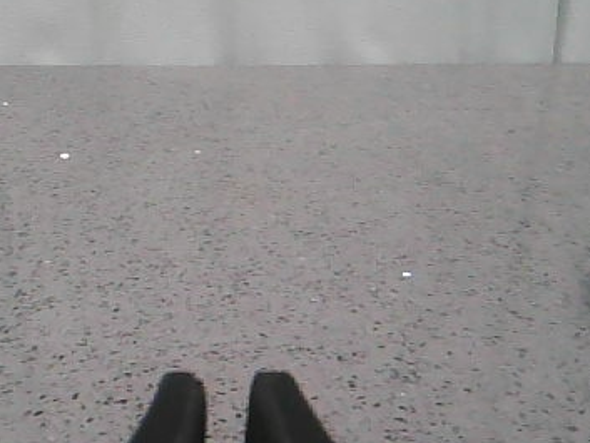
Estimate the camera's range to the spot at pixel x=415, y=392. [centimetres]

26.8 centimetres

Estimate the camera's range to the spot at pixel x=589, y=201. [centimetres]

41.1 centimetres

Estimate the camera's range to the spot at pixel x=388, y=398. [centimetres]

26.4 centimetres

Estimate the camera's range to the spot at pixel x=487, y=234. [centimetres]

37.4 centimetres

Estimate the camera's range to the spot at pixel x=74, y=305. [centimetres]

30.4 centimetres

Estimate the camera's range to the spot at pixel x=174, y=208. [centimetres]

38.6 centimetres

